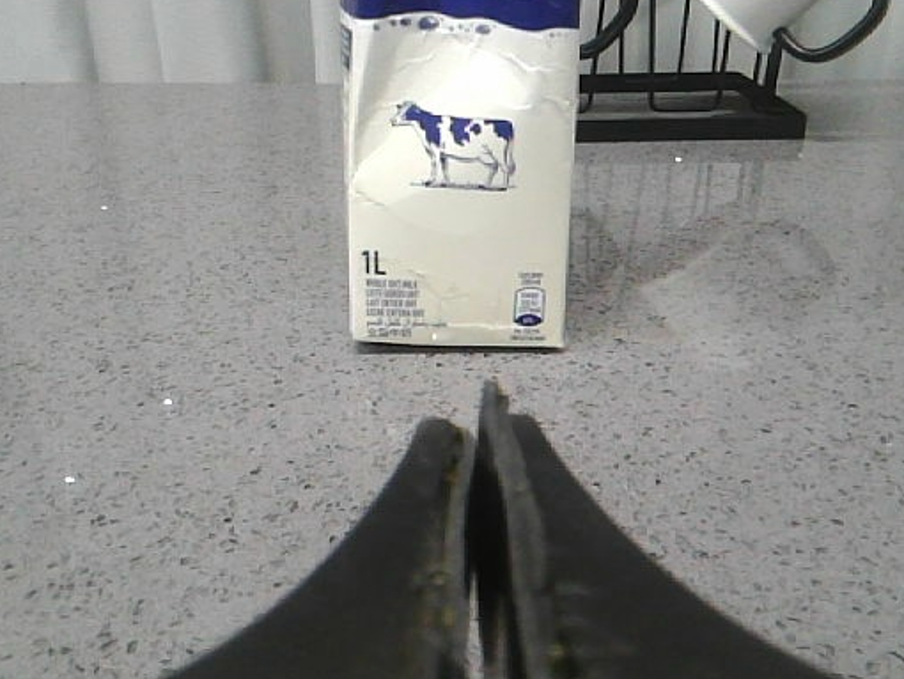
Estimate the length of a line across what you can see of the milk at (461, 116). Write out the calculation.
Actual size ≈ 6.9 cm
Edge pixels: (345, 114), (572, 119)
Size in pixels = √((572 − 345)² + (119 − 114)²) = 227 px
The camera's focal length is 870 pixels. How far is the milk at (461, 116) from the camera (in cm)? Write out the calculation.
Distance from the camera = focal length × actual size ÷ size in pixels = 870 × 6.9 ÷ 227 = 26.4 cm
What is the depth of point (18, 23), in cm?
65.8
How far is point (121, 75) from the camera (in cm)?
68.4
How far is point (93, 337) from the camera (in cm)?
31.5
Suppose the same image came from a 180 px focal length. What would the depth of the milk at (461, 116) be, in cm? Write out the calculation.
Distance from the camera = focal length × actual size ÷ size in pixels = 180 × 6.9 ÷ 227 = 5.5 cm
